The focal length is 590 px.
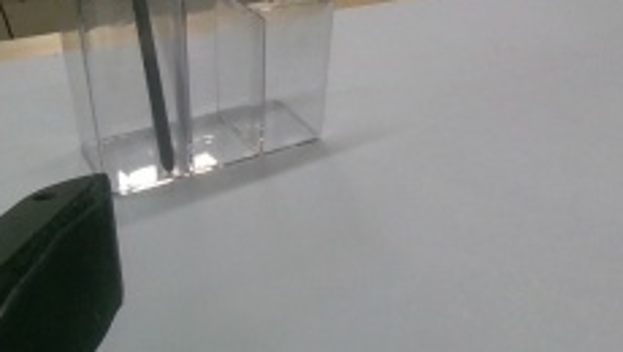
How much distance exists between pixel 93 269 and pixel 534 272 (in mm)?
229

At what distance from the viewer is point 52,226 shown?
0.240 feet

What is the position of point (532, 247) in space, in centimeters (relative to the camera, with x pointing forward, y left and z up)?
(28.0, -10.6, -3.4)

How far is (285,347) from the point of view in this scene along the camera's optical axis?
22.4 centimetres

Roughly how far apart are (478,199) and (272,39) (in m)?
0.136

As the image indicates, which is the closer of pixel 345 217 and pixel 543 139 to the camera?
pixel 345 217

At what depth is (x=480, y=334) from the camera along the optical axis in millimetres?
235

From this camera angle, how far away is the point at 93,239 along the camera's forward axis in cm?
8.0

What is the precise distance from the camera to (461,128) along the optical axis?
1.218 ft

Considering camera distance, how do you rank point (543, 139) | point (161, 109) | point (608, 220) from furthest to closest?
point (543, 139) > point (608, 220) > point (161, 109)

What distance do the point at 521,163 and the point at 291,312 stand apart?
17.8 cm

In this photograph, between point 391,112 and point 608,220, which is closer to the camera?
point 608,220

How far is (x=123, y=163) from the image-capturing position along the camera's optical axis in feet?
0.933

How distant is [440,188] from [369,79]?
0.430 feet

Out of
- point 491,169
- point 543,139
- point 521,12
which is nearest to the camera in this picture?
point 491,169

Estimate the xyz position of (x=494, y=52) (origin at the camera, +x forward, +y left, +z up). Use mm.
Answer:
(479, -151, 102)

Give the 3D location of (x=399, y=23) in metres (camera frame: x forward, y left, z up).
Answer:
(0.521, -0.079, 0.137)

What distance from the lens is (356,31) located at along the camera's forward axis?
0.498 m

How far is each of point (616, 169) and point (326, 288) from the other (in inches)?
8.00

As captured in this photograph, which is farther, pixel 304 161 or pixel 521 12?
pixel 521 12

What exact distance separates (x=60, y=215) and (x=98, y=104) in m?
0.200

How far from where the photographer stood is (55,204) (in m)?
0.078

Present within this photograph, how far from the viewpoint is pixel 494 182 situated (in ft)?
1.057
